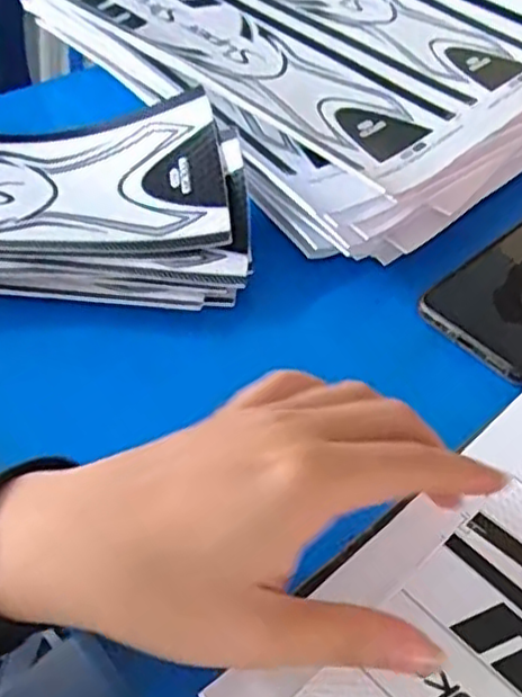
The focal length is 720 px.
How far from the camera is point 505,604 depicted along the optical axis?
0.27m

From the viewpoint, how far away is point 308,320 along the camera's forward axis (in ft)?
1.31

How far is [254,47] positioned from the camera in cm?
48.5

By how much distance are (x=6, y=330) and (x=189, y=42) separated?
218 millimetres

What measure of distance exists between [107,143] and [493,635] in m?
0.34

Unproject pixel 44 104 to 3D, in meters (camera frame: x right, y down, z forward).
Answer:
(-0.152, -0.172, 0.548)

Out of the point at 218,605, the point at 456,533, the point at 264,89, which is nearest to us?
the point at 218,605

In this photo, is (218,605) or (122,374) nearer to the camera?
(218,605)

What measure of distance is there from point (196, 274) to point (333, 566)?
0.616ft

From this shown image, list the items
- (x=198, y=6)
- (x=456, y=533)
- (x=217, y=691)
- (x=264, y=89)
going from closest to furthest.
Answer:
1. (x=217, y=691)
2. (x=456, y=533)
3. (x=264, y=89)
4. (x=198, y=6)

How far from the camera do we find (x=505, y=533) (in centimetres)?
28.9

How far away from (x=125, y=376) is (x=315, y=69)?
0.23 metres

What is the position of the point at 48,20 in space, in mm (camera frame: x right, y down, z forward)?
(-162, -252, 603)

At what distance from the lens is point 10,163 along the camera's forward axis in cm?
44.7

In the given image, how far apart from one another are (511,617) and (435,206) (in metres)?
0.24

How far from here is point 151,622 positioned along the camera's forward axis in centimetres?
21.6

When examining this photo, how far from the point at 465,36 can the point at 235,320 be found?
0.28 metres

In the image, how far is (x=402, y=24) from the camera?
1.706ft

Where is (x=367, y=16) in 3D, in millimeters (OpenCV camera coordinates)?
(76, -233, 526)

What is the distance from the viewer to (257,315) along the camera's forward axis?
401 mm

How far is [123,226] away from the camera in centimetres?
41.4

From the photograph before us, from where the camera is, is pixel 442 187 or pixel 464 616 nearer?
pixel 464 616

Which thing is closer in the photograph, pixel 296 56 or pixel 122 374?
pixel 122 374
